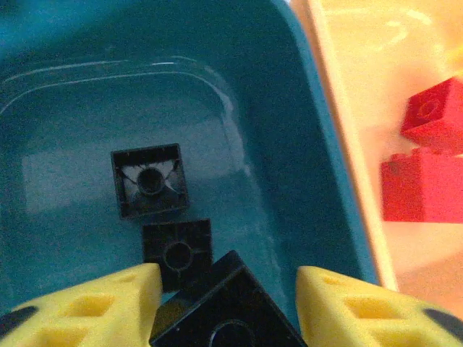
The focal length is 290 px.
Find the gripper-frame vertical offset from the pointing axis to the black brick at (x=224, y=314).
A correction of 0.003 metres down.
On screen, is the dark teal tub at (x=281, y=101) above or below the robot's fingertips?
In the camera image, the dark teal tub at (x=281, y=101) is above the robot's fingertips.
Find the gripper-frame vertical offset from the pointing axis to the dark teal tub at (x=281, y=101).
A correction of 0.045 metres up.
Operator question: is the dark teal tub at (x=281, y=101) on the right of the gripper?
yes
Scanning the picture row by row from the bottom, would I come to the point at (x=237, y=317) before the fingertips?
Yes.
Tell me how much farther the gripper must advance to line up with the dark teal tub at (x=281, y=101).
Around 0.065 metres forward.
